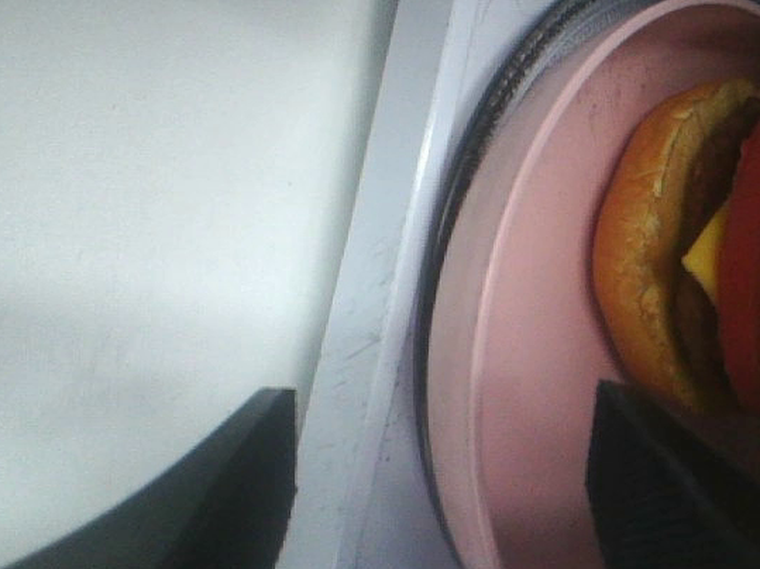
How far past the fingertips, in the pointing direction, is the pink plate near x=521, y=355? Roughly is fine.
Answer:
Approx. 0.08 m.
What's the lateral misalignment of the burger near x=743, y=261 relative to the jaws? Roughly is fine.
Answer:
0.07 m to the right.
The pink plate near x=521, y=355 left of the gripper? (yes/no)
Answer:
No.
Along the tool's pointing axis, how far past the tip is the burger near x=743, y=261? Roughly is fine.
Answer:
Approx. 0.06 m.
